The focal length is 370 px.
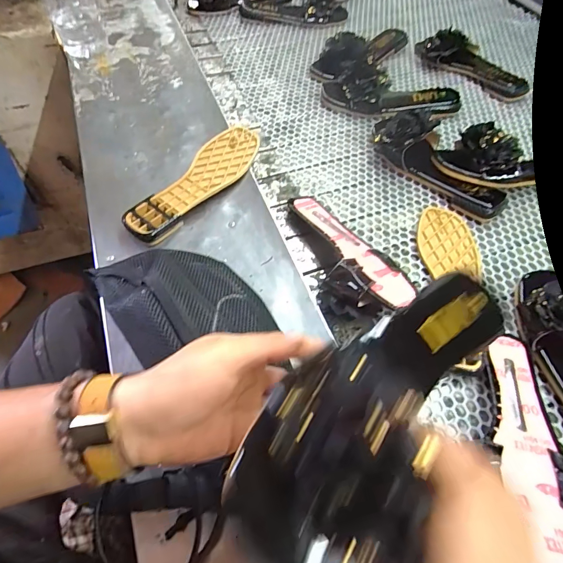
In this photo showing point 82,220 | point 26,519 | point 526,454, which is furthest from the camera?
point 82,220

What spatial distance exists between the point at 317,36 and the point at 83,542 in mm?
1006

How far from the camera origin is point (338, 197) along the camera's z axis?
58.5 cm

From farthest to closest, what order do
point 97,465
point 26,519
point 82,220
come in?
point 82,220
point 26,519
point 97,465

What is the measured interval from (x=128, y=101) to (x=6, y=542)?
66.9 cm

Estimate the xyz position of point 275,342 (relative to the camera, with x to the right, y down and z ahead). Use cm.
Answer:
(-0.4, 4.3, 26.4)

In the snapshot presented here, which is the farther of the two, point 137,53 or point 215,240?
point 137,53

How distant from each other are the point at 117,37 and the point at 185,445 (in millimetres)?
893

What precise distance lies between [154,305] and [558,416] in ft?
1.502

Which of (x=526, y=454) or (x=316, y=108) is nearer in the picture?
(x=526, y=454)

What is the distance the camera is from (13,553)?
377 millimetres

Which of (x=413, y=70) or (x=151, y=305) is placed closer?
(x=151, y=305)

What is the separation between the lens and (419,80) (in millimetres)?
803

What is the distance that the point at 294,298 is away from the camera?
453mm

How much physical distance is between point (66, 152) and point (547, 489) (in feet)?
4.008

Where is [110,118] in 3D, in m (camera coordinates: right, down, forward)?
(-0.306, -0.292, 0.656)

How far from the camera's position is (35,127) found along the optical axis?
955mm

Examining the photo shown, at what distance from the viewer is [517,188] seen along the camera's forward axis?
58.5cm

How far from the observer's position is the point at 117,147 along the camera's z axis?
615 mm

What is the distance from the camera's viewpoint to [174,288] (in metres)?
0.389

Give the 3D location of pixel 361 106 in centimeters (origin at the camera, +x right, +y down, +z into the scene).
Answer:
(14.8, -32.2, 67.6)

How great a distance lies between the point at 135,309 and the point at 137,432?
168mm

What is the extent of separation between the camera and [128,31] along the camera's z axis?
2.685 ft
